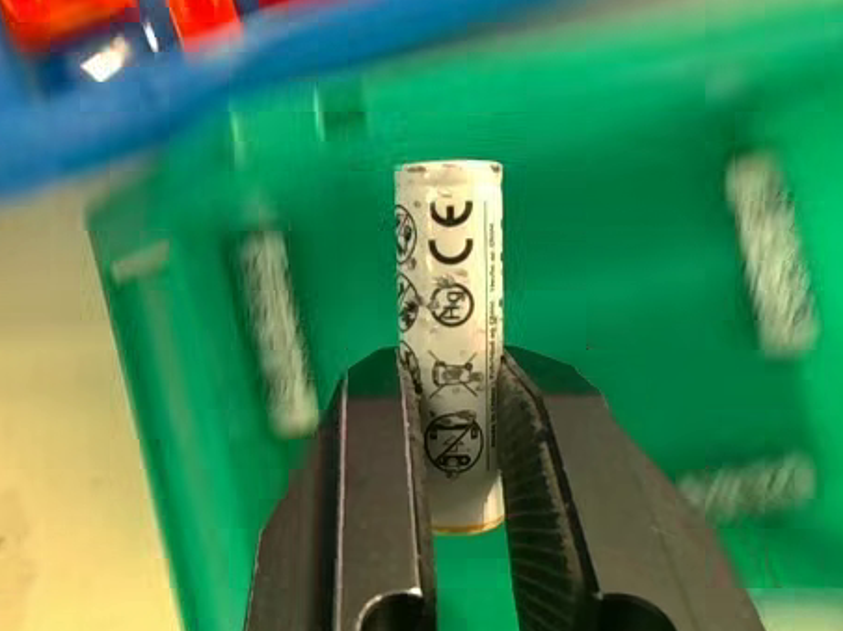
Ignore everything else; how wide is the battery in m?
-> 0.013 m.
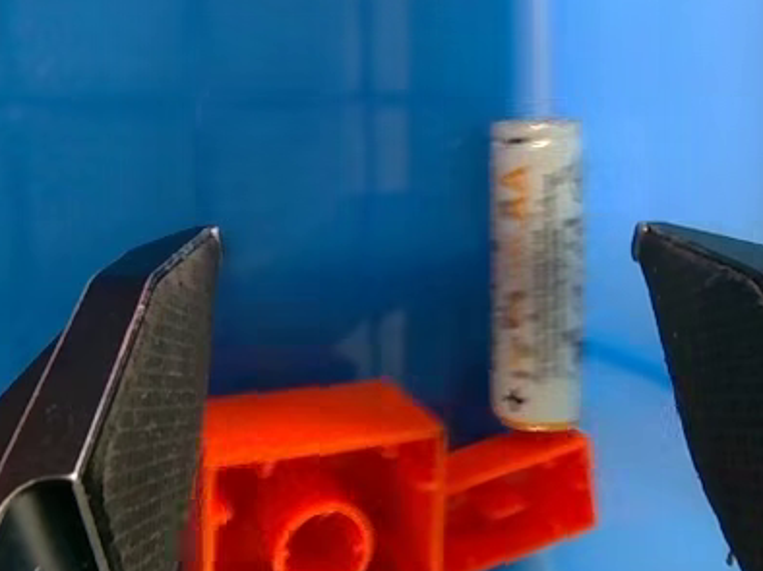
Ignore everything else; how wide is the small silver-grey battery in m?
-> 0.014 m.
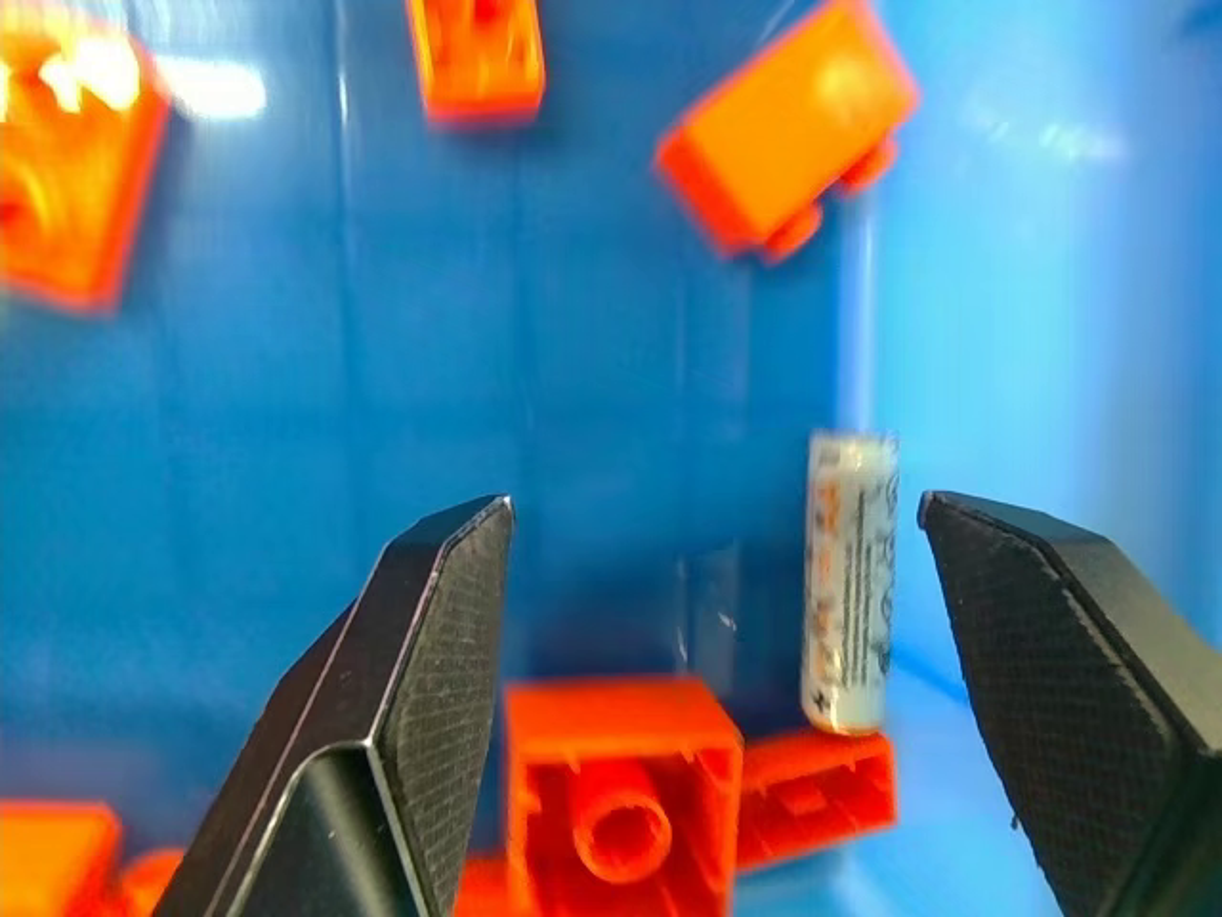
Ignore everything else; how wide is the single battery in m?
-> 0.014 m.
